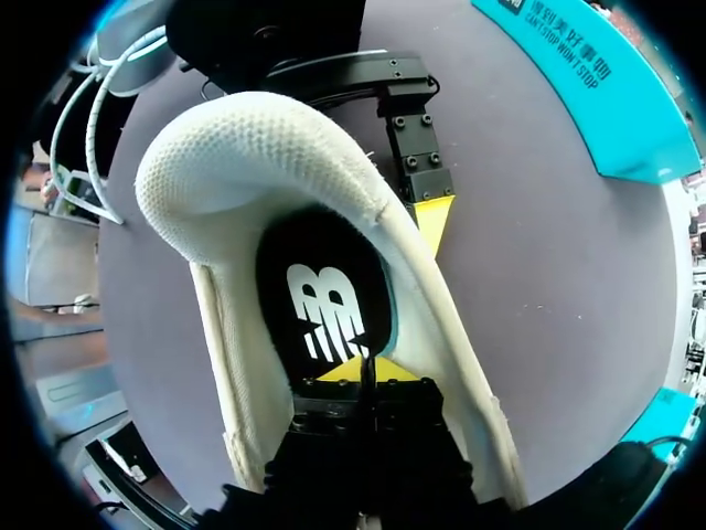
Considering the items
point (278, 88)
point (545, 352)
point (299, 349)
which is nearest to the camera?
point (278, 88)

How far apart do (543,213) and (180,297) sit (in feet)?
0.967

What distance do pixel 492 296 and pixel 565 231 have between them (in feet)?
0.292

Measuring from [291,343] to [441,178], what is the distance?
0.354ft

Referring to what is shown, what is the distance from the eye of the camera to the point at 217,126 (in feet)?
0.134

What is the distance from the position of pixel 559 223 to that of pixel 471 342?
11.8cm

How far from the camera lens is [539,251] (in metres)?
0.134

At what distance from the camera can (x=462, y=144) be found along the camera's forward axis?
0.139m

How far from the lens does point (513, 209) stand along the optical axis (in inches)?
5.35

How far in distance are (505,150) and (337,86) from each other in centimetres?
13.4

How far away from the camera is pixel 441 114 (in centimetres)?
14.0

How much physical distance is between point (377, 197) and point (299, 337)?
0.080 meters

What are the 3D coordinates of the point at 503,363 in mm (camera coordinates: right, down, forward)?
(93, 64, 133)

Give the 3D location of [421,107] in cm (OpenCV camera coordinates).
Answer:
(2.5, -7.9, 9.0)

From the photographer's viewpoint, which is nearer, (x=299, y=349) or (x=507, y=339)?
(x=299, y=349)

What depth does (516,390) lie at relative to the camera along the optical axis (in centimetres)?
13.1

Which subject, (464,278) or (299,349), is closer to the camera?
(299,349)

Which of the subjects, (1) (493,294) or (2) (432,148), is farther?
(1) (493,294)

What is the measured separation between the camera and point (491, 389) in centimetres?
13.3

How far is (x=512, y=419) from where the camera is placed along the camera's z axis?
0.427 ft

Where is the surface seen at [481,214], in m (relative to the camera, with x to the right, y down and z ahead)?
(0.073, -0.037, 0.137)

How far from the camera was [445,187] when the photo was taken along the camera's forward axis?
97 mm

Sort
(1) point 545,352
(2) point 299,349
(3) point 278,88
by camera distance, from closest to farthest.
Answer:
(3) point 278,88 → (2) point 299,349 → (1) point 545,352
